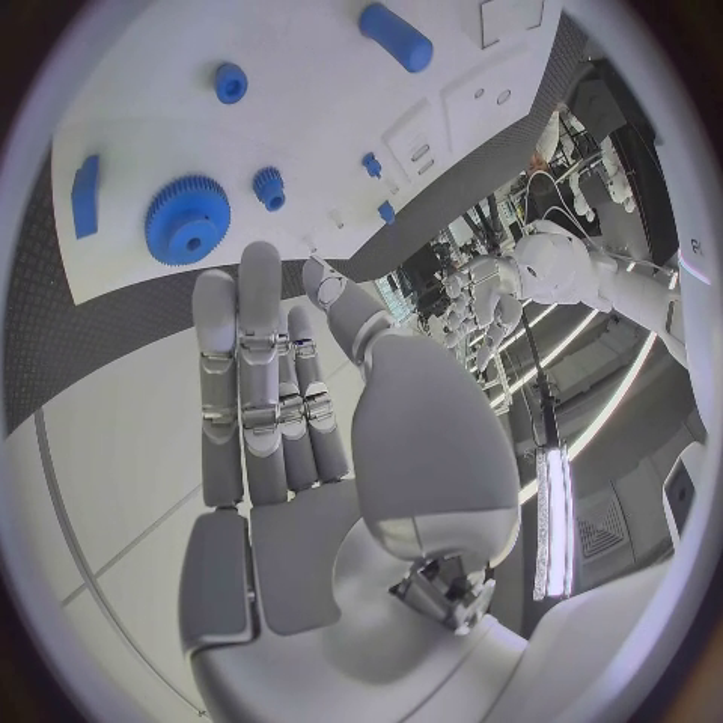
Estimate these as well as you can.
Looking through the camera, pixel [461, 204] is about 17.6in away.
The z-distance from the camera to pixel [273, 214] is 6.4in.
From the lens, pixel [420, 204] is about 13.3in away.
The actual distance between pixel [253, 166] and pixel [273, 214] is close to 2.2in.
